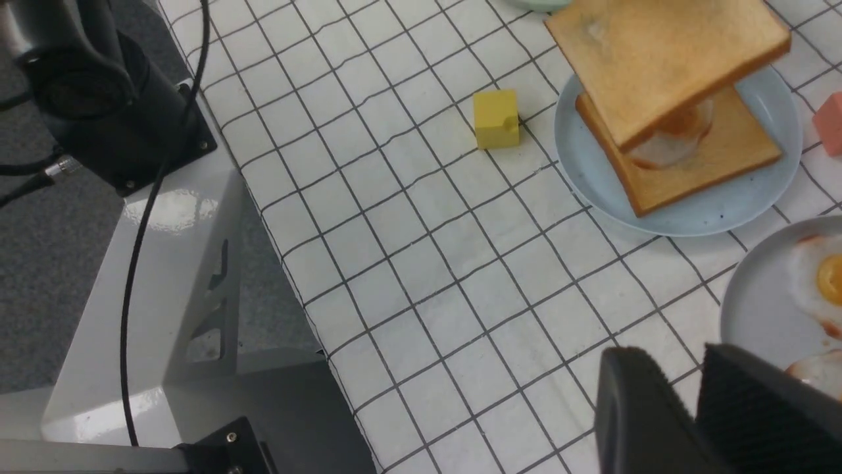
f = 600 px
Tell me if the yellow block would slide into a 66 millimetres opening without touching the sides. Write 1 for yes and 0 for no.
1
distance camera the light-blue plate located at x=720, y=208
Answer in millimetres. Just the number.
464
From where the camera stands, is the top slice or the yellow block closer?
top slice
